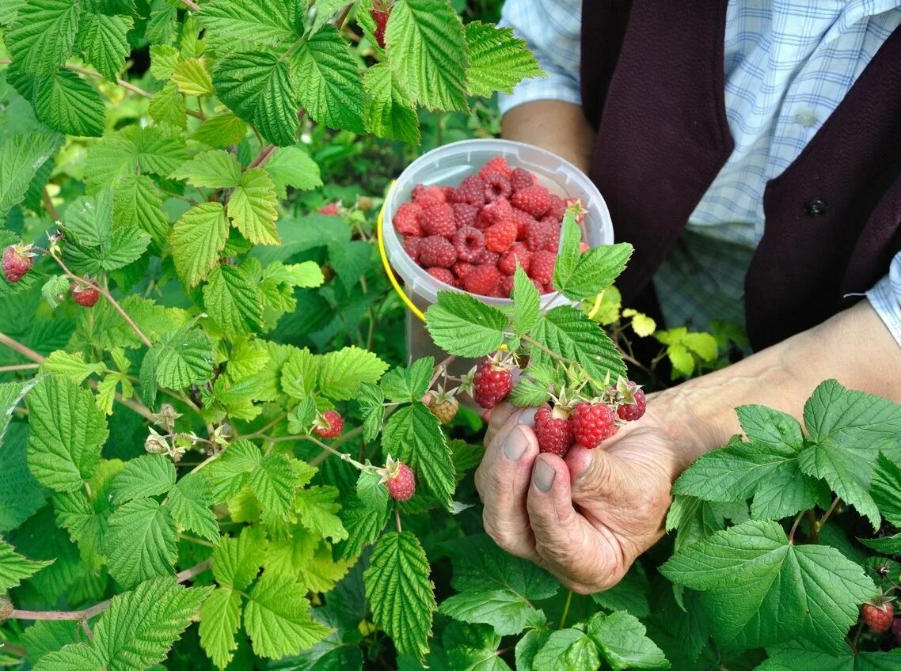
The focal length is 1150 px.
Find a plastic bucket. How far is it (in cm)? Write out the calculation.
Location: (452, 176)
Edges: (400, 277), (560, 157)
Apparent size = sqrt((560 - 400)**2 + (277 - 157)**2) = 200 px
Real size ~ 12.8 cm
Distance from the camera = focal length * real size / apparent size = 1150 * 12.8 / 200 = 73.6 cm
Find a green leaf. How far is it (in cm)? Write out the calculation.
Location: (772, 586)
Edges: (666, 562), (857, 606)
Apparent size = sqrt((857 - 666)**2 + (606 - 562)**2) = 196 px
Real size ~ 9.0 cm
Distance from the camera = focal length * real size / apparent size = 1150 * 9.0 / 196 = 52.8 cm
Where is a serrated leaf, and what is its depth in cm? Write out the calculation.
Location: (401, 592)
Edges: (390, 532), (412, 656)
Apparent size = sqrt((412 - 390)**2 + (656 - 532)**2) = 126 px
Real size ~ 6.1 cm
Distance from the camera = focal length * real size / apparent size = 1150 * 6.1 / 126 = 55.7 cm
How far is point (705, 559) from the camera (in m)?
0.532
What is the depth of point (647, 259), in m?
0.773
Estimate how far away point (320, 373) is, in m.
0.594
